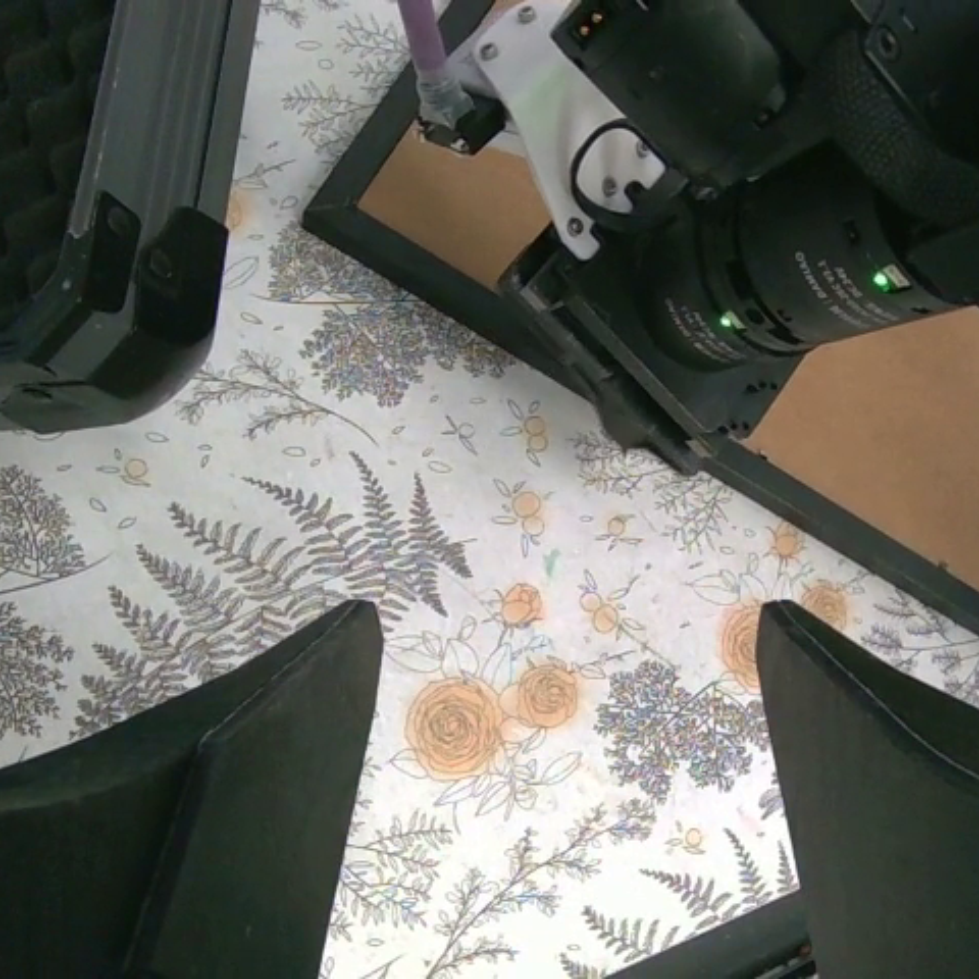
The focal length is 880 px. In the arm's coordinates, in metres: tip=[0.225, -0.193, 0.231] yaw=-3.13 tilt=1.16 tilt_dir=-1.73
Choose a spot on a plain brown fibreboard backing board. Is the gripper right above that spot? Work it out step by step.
Plain brown fibreboard backing board: pixel (926, 423)
Going straight down, the gripper lands at: (379, 676)
Offset right in the image ~ 0.275 m
Offset up in the image ~ 0.135 m
Image right, in the arm's axes = (cos(yaw), sin(yaw)) = (cos(-3.13), sin(-3.13)) = (-1.000, -0.012)
Image up, in the arm's axes = (-sin(yaw), cos(yaw)) = (0.012, -1.000)
Move = offset right * image right + offset up * image up = 0.275 * (-1.000, -0.012) + 0.135 * (0.012, -1.000) = (-0.273, -0.138) m
Goal = tip + move = (0.225, -0.193) + (-0.273, -0.138) = (-0.048, -0.331) m
Length of the move = sqrt((-0.273)**2 + (-0.138)**2) = 0.306 m
Lined up (within 0.02 m)? 0.306 >= 0.02, so no
